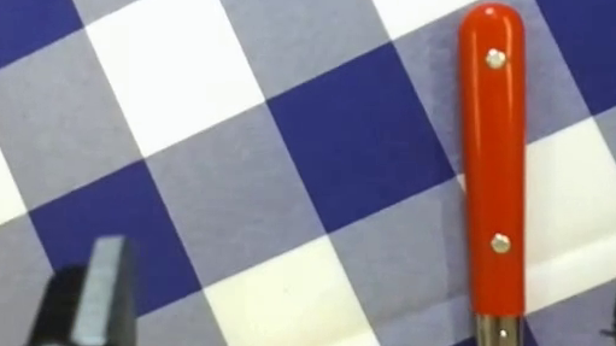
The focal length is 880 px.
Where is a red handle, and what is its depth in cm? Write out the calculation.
Position in the image: (492, 71)
Edge pixels: (492, 3), (492, 315)
Apparent span = 315 − 3 = 312 px
Physical span ≈ 8.6 cm
Depth = focal length × physical span ÷ apparent span = 880 × 8.6 ÷ 312 = 24.3 cm
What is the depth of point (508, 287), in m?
0.243
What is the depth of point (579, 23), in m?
0.248
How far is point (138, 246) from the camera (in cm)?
26.9
